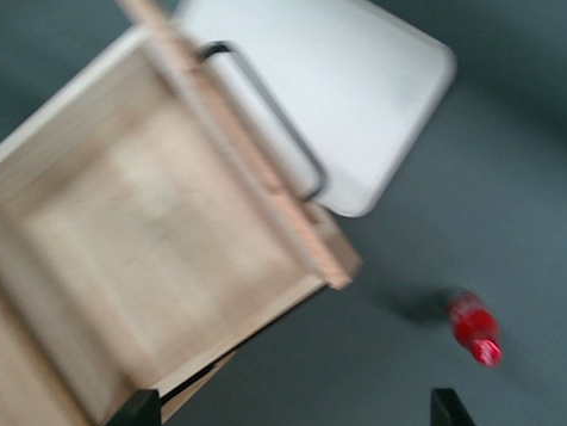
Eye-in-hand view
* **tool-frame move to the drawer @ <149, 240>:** Left 0.15 m; up 0.02 m; forward 0.28 m.
